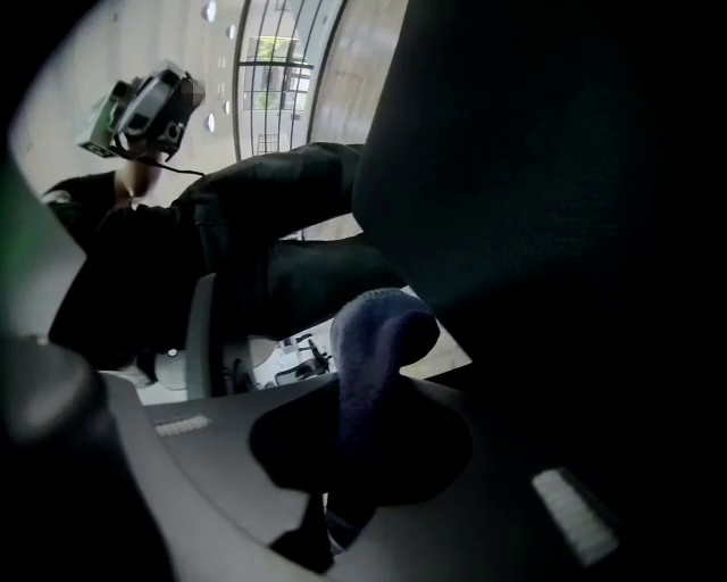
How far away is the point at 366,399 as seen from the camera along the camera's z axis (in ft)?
0.251

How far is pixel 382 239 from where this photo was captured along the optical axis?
158 millimetres

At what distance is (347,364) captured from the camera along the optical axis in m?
0.086

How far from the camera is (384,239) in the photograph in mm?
155

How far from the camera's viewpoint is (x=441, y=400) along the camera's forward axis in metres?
0.063

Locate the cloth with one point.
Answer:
(377, 347)

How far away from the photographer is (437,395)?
0.068 meters
